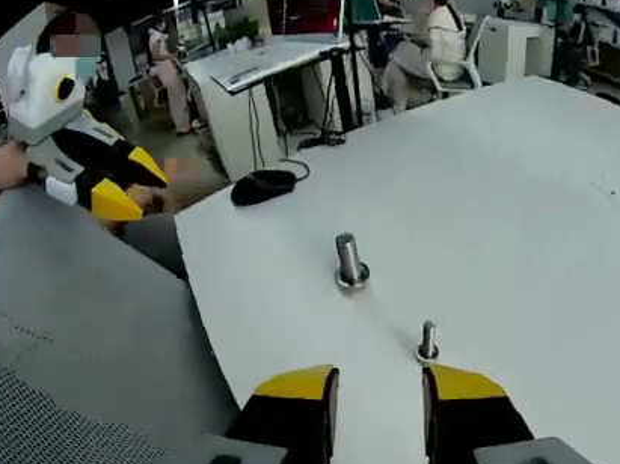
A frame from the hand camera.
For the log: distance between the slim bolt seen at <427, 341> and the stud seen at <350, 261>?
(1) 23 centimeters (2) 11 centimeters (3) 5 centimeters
2

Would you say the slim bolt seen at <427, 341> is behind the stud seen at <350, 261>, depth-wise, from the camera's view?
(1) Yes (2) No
2

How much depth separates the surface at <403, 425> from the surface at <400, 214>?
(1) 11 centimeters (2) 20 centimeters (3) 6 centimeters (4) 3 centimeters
2

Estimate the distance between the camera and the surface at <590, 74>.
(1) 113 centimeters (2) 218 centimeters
2

